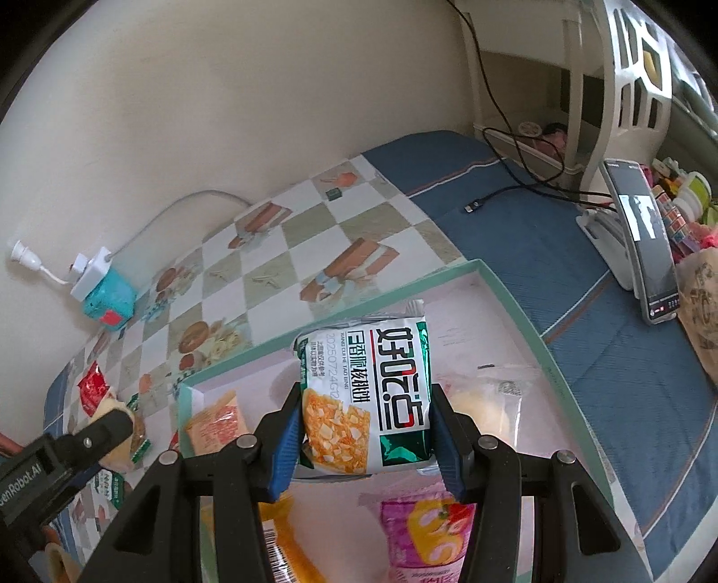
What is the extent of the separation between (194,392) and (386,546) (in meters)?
0.216

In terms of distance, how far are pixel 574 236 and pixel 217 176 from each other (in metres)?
0.487

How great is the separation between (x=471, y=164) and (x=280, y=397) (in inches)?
14.73

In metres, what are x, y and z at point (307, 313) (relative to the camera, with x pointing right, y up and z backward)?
(-0.053, 0.003, -0.257)

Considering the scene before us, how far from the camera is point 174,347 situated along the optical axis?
0.285 meters

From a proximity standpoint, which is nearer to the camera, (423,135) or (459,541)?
(459,541)

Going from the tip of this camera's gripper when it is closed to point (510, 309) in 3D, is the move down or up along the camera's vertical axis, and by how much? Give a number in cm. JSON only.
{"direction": "up", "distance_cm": 4.2}

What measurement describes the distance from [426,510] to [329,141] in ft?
1.540

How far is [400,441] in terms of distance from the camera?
0.296 ft

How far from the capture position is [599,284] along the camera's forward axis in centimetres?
19.4

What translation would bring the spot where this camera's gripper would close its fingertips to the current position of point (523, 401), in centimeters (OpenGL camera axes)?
(11.3, -2.4, -3.7)

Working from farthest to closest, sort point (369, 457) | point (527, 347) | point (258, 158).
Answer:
point (258, 158), point (527, 347), point (369, 457)

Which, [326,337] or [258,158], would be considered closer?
[326,337]

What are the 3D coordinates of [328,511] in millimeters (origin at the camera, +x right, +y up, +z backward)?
(-25, -140, -160)

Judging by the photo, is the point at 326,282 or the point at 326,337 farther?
the point at 326,282

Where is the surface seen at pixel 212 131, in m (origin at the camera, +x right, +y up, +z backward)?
(-0.217, 0.267, -0.287)

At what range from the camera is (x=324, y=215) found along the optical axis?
332 mm

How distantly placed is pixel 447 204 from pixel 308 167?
24.4cm

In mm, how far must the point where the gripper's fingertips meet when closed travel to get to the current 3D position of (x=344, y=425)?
38

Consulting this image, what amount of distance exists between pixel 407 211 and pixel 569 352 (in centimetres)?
22.3

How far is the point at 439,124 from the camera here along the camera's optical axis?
0.411 meters

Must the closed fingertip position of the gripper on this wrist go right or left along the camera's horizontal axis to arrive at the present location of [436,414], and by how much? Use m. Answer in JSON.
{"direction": "right", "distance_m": 0.025}

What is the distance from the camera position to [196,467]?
0.213 feet

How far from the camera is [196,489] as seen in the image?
0.198ft

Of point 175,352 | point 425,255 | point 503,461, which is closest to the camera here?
point 503,461

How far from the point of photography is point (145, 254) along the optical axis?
362 millimetres

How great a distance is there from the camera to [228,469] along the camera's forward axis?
61 mm
